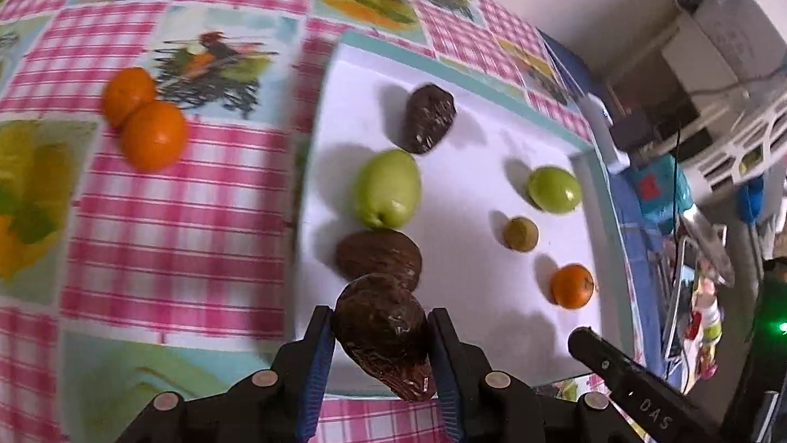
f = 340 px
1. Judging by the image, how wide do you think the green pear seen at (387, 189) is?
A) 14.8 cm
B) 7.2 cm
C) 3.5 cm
C) 3.5 cm
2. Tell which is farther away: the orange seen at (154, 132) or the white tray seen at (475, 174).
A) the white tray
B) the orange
A) the white tray
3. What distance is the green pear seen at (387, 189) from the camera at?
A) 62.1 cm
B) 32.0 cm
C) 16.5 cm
C) 16.5 cm
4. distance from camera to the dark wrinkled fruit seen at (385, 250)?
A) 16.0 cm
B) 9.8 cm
A) 16.0 cm
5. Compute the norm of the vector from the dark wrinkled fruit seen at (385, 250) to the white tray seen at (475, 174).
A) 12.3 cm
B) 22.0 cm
A) 12.3 cm
